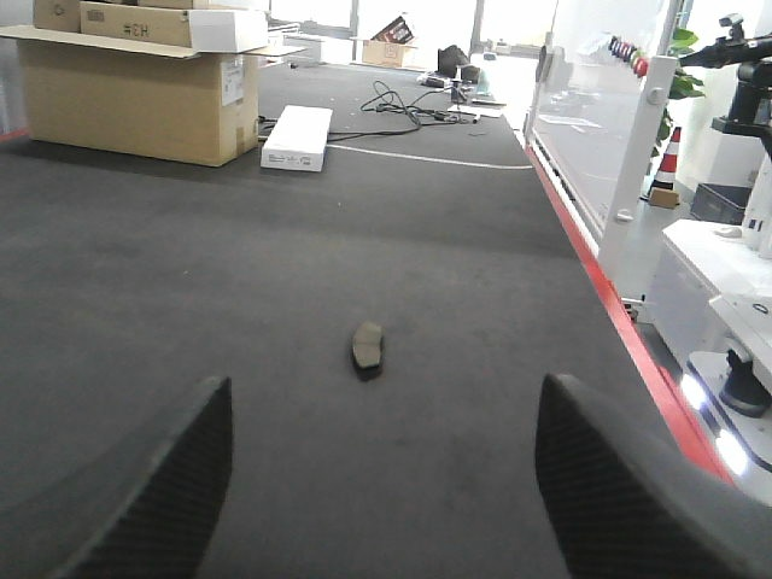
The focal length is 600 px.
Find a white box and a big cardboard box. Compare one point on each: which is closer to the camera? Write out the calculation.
White box: at (218, 30), depth ≈ 115.1 cm
Big cardboard box: at (177, 109), depth ≈ 128.1 cm
Comparison: 115.1 < 128.1
Closer: white box
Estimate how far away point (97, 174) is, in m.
1.201
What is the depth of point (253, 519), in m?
0.469
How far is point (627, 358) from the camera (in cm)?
74.4
